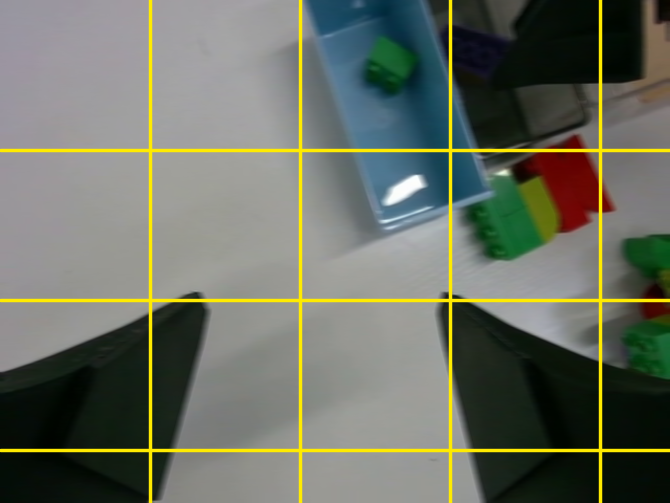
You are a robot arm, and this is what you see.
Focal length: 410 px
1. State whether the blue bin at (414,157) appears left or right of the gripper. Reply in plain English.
In the photo, the blue bin at (414,157) is found to the right of the gripper.
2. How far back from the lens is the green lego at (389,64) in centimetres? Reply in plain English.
In this image, the depth of the green lego at (389,64) is roughly 29.2 cm.
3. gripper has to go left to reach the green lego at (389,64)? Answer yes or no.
No
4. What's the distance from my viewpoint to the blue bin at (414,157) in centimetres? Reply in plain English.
In camera coordinates, the blue bin at (414,157) has a depth of 32.5 cm.
